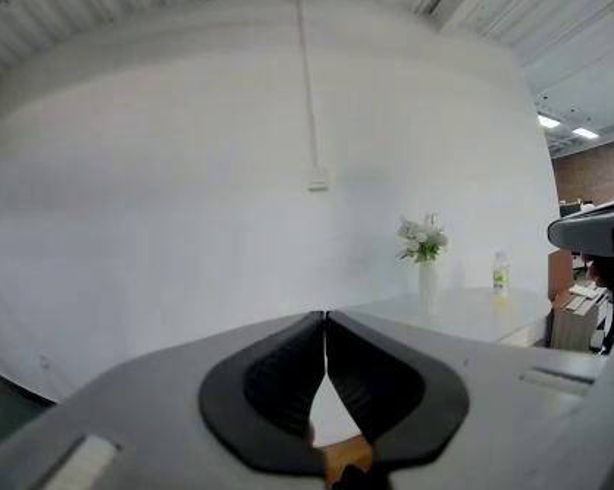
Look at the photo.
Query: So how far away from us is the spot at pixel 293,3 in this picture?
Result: 85.3 centimeters.
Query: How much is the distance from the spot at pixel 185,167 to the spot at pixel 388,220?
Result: 94.5 centimeters.
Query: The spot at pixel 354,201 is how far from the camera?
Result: 95.2 centimeters.
